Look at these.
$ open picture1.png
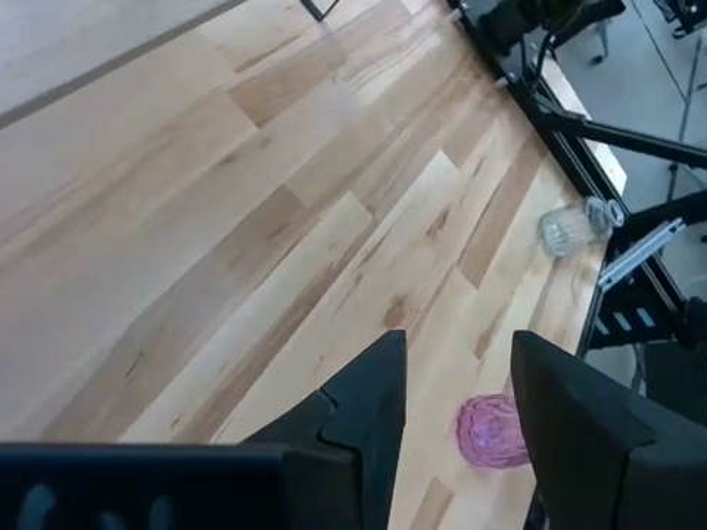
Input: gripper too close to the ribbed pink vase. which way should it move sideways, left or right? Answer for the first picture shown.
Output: left
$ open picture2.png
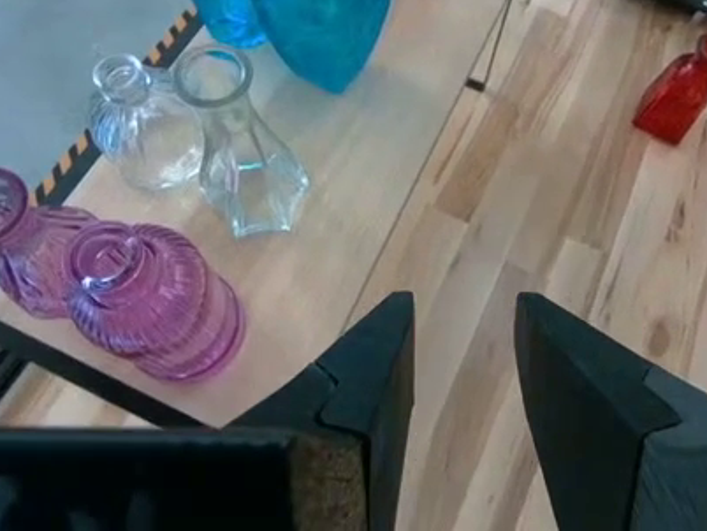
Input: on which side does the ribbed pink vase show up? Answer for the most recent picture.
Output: left
